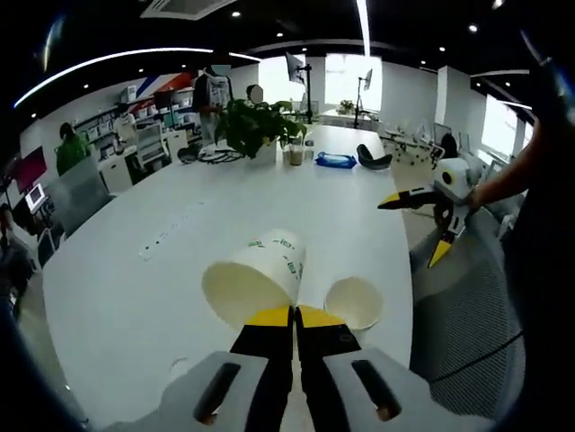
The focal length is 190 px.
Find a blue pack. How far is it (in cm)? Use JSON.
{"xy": [336, 160], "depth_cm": 77.8}
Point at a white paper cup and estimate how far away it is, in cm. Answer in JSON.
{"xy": [257, 278], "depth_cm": 10.9}
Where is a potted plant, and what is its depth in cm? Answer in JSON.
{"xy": [257, 125], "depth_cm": 63.0}
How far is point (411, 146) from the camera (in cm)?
317.7
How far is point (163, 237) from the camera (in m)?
0.420
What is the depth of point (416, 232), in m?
1.665
